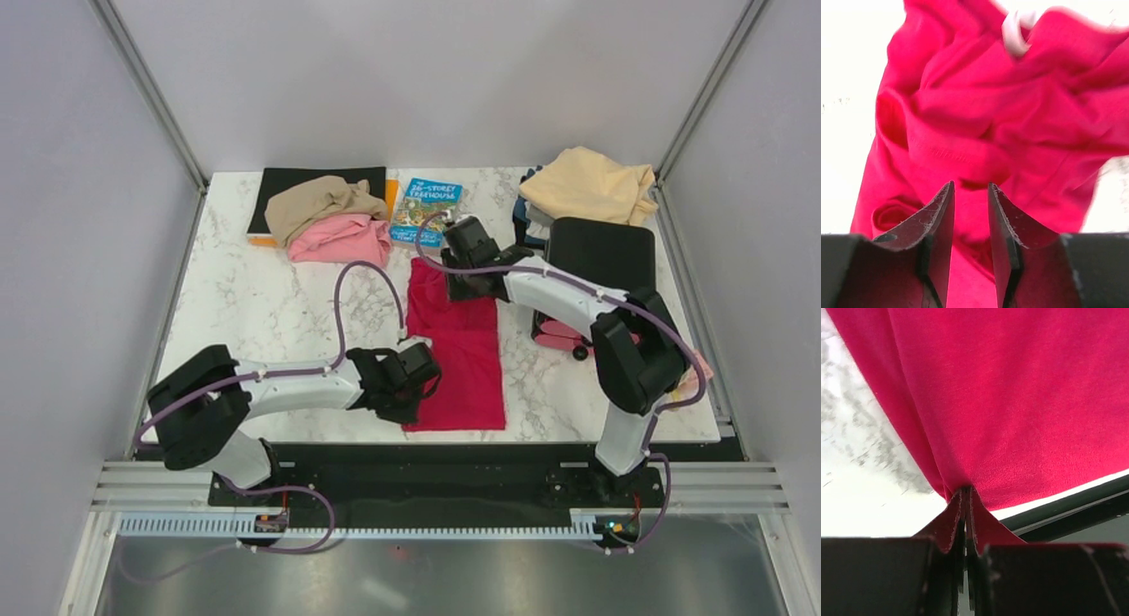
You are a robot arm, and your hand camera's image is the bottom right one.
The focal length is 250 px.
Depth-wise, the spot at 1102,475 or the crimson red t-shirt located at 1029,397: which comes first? The crimson red t-shirt located at 1029,397.
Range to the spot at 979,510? Roughly 10.8 cm.
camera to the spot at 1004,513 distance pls I'd say 17.1 cm.
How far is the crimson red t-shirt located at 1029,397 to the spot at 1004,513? I get 8.1 cm.
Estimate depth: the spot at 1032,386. 12.4 cm, roughly.
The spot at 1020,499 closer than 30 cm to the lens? yes
